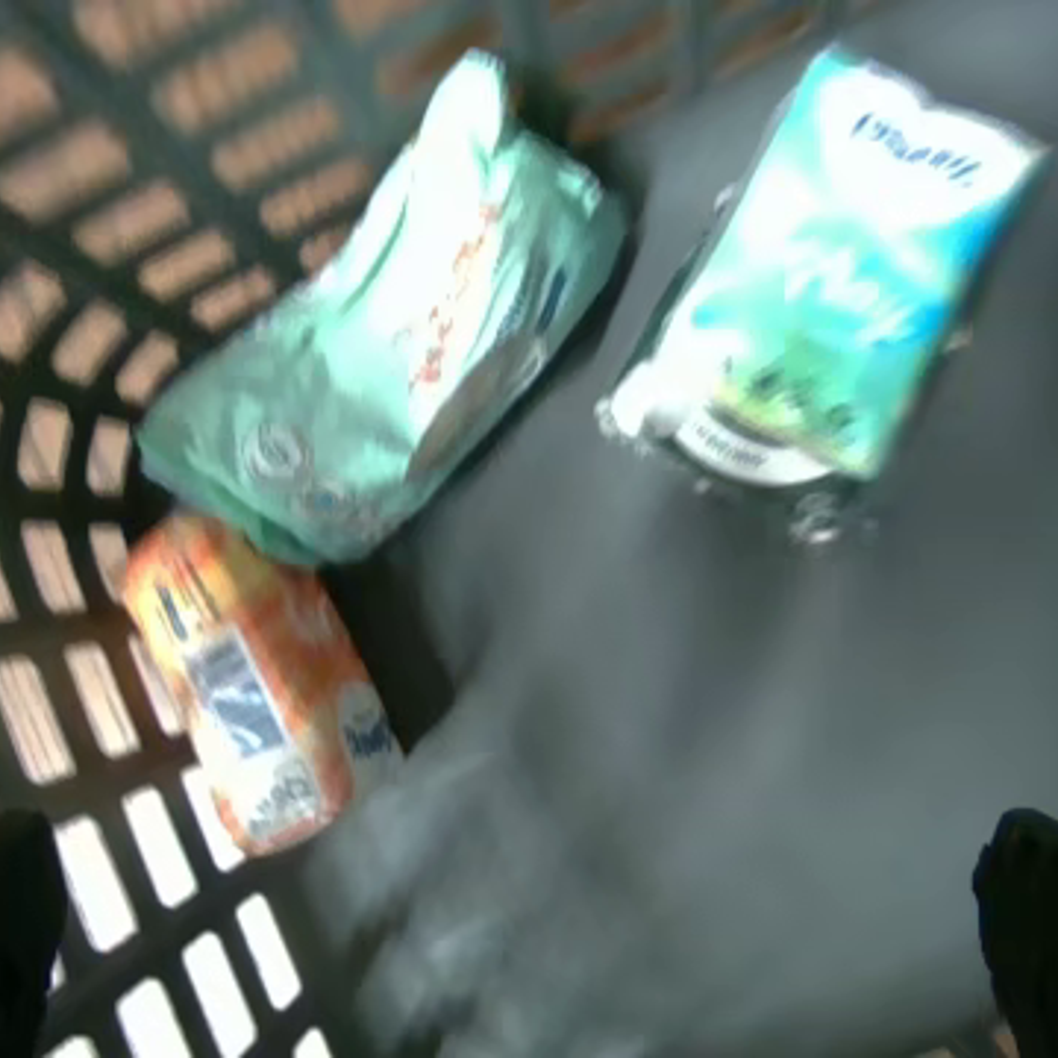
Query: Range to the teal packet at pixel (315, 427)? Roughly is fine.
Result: 205 mm
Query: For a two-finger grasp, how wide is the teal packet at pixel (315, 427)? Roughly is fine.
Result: 52 mm
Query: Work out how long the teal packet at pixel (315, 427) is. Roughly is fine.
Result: 108 mm
